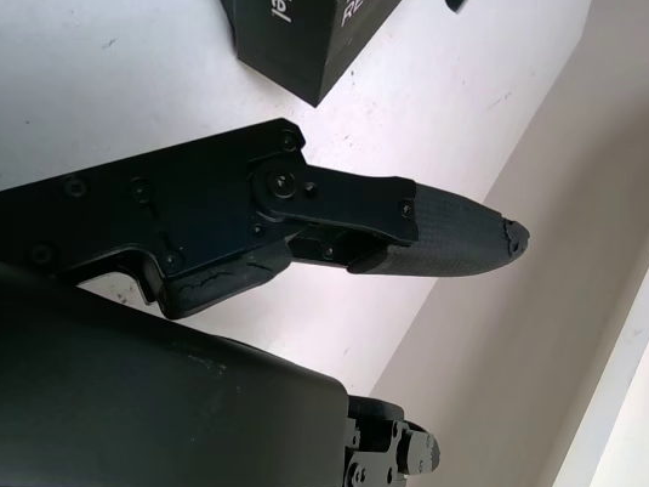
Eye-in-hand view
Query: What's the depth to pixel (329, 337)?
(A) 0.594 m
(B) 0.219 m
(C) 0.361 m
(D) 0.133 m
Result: (C)
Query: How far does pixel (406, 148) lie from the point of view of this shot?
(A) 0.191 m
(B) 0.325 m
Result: (B)
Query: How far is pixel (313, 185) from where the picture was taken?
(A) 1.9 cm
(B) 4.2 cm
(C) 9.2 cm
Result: (C)
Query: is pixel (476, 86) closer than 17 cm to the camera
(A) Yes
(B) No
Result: (B)
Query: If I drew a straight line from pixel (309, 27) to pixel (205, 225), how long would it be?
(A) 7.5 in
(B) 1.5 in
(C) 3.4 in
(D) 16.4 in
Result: (C)
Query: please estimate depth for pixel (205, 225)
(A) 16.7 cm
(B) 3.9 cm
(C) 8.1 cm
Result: (C)
